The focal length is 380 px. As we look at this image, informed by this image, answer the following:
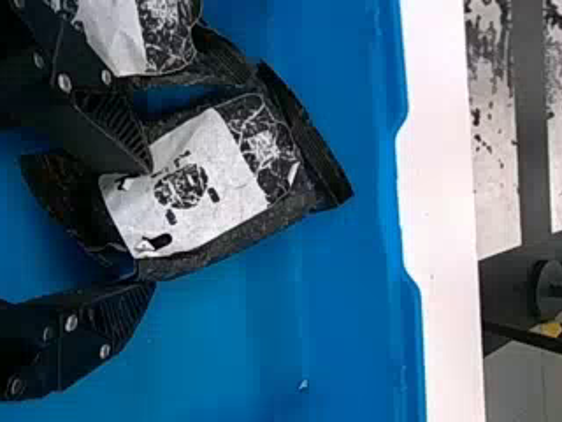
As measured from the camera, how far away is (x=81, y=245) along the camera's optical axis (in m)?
0.171

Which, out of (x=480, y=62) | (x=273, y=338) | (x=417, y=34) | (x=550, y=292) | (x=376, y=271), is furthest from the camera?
(x=550, y=292)

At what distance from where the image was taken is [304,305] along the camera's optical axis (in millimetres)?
243

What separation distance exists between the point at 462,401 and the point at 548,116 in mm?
2167

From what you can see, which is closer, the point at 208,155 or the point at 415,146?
the point at 208,155

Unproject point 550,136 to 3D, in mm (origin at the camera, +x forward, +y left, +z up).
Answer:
(2001, -1433, 398)

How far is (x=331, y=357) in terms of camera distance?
0.230m

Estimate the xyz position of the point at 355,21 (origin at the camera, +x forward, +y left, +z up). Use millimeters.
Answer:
(189, -37, 95)

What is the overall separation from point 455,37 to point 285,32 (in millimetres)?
189

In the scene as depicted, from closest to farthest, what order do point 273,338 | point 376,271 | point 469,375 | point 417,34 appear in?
1. point 376,271
2. point 273,338
3. point 417,34
4. point 469,375

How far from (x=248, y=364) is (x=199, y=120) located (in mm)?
148

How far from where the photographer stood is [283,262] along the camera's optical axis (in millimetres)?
239

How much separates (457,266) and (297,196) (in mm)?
213

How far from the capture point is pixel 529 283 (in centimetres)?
193.4

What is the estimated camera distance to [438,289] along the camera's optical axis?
32.4 centimetres

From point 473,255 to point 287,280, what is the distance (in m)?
0.204

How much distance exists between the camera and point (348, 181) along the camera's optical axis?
0.654 feet

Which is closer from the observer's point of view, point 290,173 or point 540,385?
point 290,173

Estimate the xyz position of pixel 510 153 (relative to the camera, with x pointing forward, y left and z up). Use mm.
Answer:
(1791, -1088, 272)

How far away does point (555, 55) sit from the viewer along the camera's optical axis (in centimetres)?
200.3

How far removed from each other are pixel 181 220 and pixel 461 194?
263 mm

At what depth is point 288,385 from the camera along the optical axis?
0.245 meters

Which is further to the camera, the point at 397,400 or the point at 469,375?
the point at 469,375
